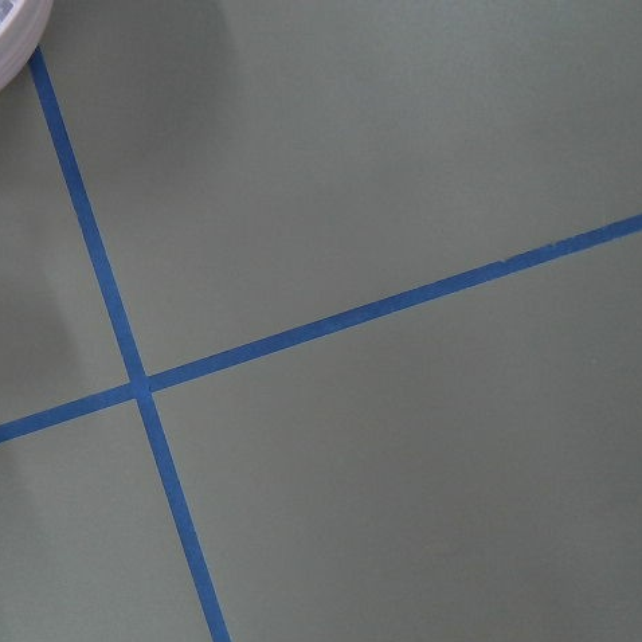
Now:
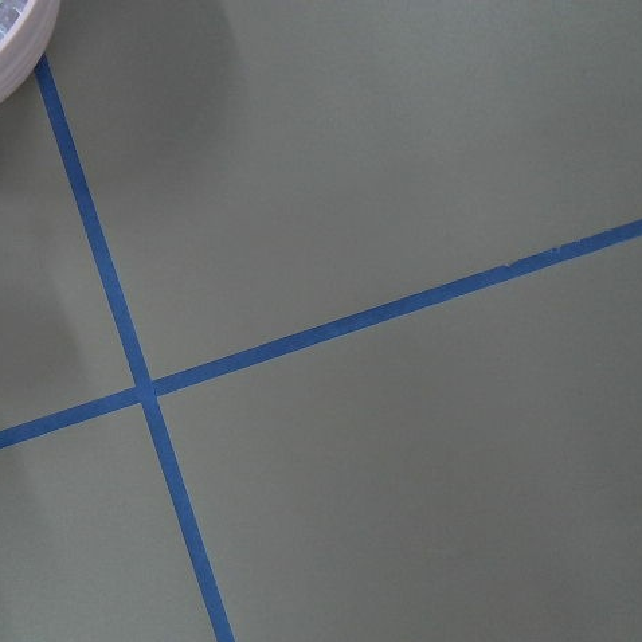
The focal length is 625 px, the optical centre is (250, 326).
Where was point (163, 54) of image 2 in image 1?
[158, 48]
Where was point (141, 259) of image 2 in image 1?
[136, 254]
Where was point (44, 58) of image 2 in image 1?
[39, 50]
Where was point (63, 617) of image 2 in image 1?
[57, 614]
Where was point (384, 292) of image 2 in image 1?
[380, 288]
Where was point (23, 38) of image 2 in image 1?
[17, 29]
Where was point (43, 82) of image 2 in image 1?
[38, 75]
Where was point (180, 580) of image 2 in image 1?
[175, 577]
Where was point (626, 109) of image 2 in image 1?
[622, 106]
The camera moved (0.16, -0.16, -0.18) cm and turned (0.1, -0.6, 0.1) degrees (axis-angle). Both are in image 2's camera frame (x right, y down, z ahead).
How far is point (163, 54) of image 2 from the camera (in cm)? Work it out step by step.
Match in image 1: (158, 48)
Lens distortion: small
With the camera's turn undone = (158, 48) rotated by (-0.1, 0.6, -0.1) degrees = (164, 50)
Shift in y = 50 - 54 = -4 px, too small to triangulate
Depth ≈ 38.5 cm
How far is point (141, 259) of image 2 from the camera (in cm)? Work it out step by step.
Match in image 1: (136, 254)
Lens distortion: small
With the camera's turn undone = (136, 254) rotated by (-0.1, 0.6, -0.1) degrees = (143, 255)
Shift in y = 255 - 259 = -4 px, too small to triangulate
Depth ≈ 37.9 cm
